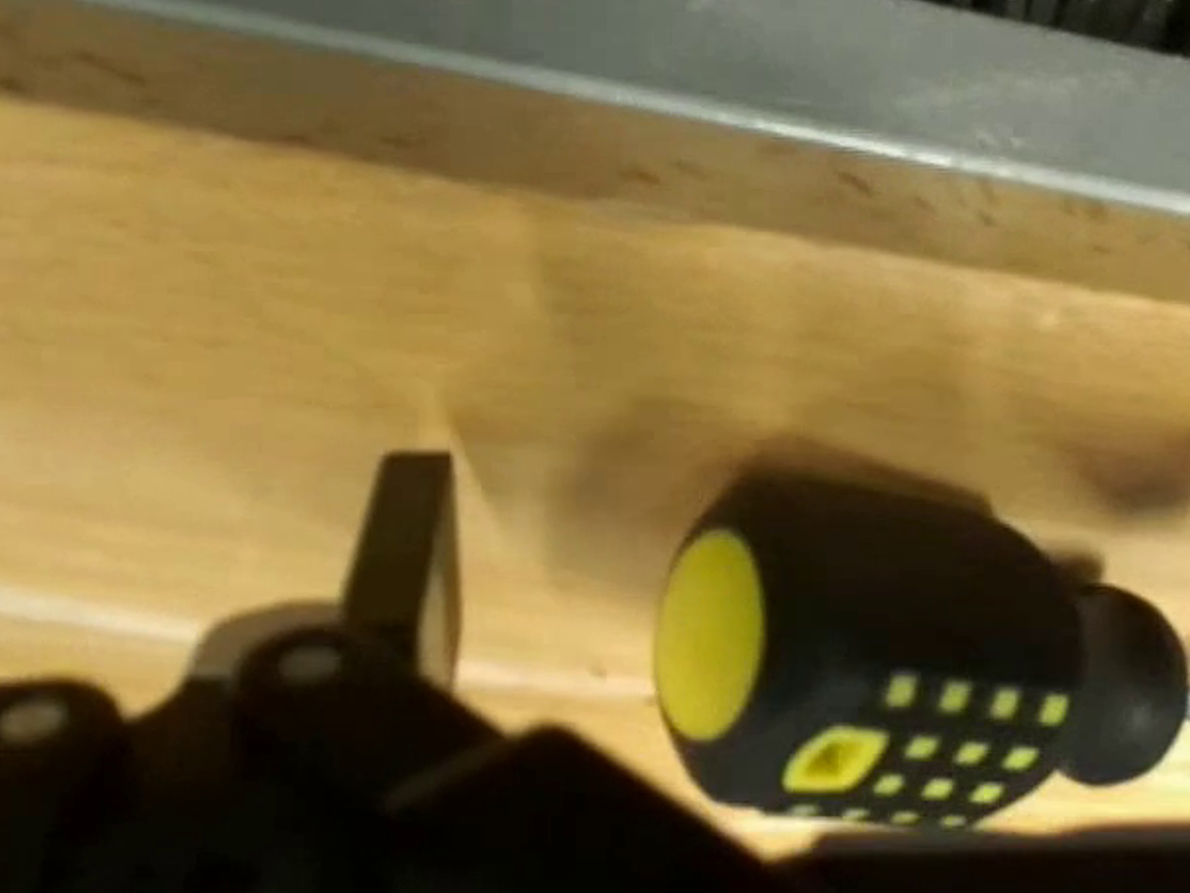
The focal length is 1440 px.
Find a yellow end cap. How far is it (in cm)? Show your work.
Pixel: (711, 619)
Opposite edges: (709, 530), (709, 740)
Apparent size = 740 - 530 = 210 px
True size ≈ 2.2 cm
Distance from the camera = focal length · true size / apparent size = 1440 · 2.2 / 210 = 15.1 cm
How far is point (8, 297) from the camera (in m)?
0.136
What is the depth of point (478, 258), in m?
0.137
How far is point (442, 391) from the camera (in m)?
0.147
